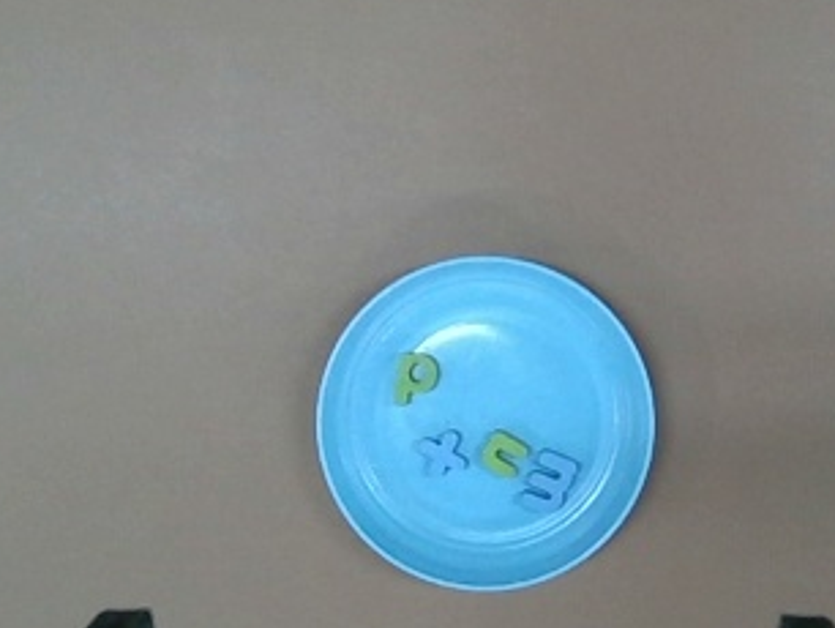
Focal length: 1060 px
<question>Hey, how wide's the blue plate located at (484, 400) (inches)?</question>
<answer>7.8 inches wide.</answer>
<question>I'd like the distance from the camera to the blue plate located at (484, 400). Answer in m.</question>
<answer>Close to 0.644 metres.</answer>
